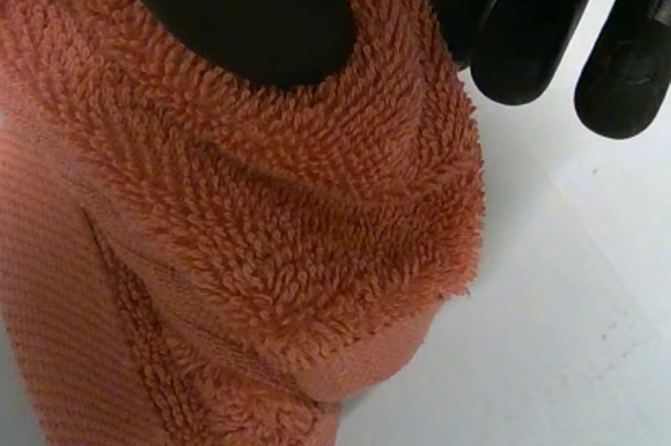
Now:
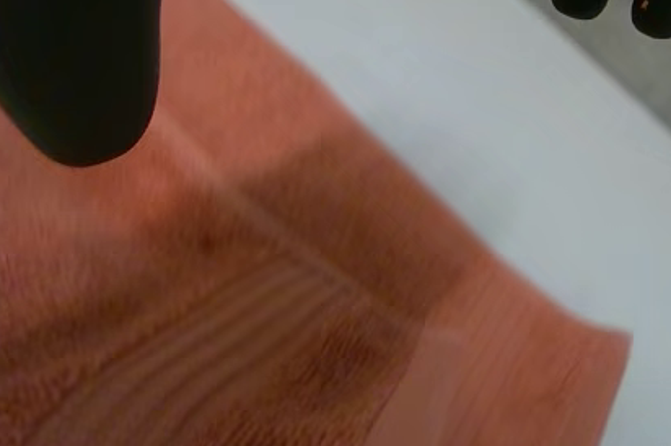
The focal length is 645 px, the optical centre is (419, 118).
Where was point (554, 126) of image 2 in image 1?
out of view
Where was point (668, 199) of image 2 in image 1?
out of view
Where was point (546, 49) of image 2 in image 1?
out of view
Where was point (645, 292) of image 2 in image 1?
out of view
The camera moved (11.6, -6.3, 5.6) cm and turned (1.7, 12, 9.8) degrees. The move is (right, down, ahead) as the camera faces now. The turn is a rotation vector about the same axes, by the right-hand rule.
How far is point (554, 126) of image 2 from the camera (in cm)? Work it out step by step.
In image 1: out of view, so can't triangulate
Depth ≈ 50.7 cm
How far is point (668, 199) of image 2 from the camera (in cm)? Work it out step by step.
In image 1: out of view, so can't triangulate
Depth ≈ 52.9 cm
